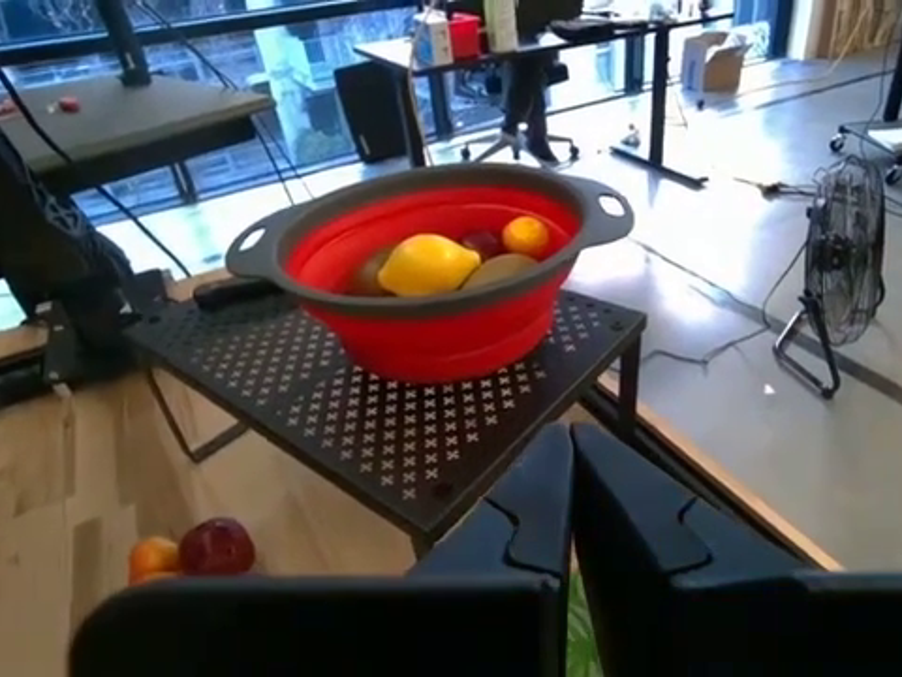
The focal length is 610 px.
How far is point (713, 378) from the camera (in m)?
1.873
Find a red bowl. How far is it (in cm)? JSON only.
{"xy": [435, 339], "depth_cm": 31.8}
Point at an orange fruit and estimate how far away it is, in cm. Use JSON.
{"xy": [155, 553], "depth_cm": 41.5}
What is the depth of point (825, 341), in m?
1.711
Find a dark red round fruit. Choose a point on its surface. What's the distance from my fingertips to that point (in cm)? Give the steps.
Where the fingertips would meet: pixel (579, 441), depth ~ 10.9 cm
Dark red round fruit: pixel (217, 551), depth ~ 40.1 cm
Ahead = object depth - fingertip depth = 40.1 - 10.9 = 29.2 cm
Right of the fingertips ~ -21.2 cm
Down from the fingertips ~ 12.4 cm
Straight-line distance = sqrt(ahead**2 + right**2 + down**2) = sqrt(29.2**2 + (-21.2)**2 + 12.4**2) = 38.2 cm
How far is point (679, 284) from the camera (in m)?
2.363
